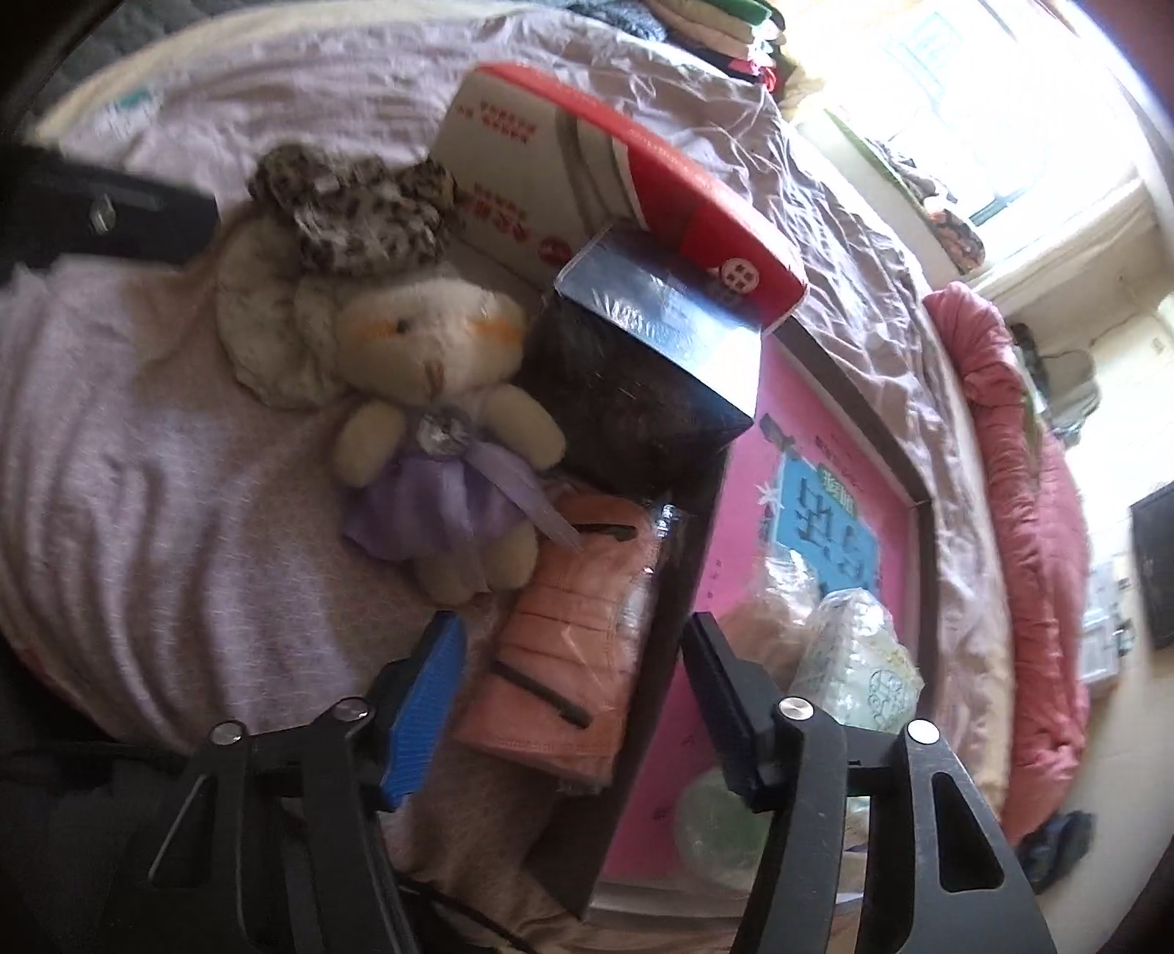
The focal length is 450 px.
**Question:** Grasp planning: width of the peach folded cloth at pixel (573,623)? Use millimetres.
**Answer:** 39 mm

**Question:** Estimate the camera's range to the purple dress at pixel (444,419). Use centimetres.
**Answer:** 11.9 cm

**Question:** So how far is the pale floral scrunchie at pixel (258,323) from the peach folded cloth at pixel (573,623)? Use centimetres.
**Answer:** 14.6 cm

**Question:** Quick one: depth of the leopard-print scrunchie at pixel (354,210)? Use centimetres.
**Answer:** 11.4 cm

